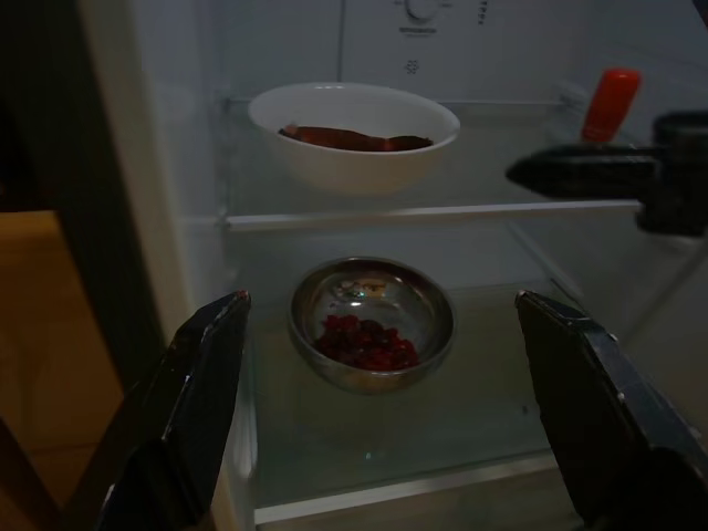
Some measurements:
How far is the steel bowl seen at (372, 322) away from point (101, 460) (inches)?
Roughly 16.9 inches
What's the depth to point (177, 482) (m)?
Roughly 0.069 metres
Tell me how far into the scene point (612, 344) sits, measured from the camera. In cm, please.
Roughly 7.7 centimetres
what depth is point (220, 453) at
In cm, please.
Roughly 8.3 centimetres
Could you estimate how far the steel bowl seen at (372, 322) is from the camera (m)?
Roughly 0.485 metres
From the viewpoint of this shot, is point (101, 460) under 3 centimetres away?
No
